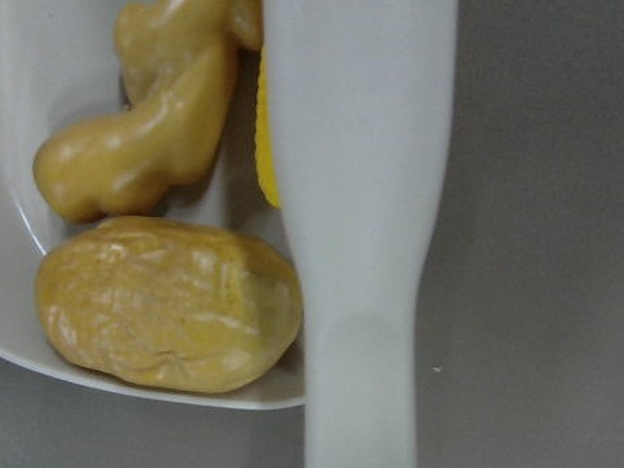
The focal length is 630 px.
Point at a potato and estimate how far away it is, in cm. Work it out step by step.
Pixel: (153, 301)
Endpoints: (154, 385), (181, 223)
Size in the image = √((181 − 154)² + (385 − 223)²) = 164 px
Physical size ≈ 5.6 cm
Depth = focal length × physical size ÷ size in the image = 630 × 5.6 ÷ 164 = 21.5 cm
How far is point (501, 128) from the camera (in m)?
0.211
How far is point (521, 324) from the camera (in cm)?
22.2
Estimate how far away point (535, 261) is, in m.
0.217
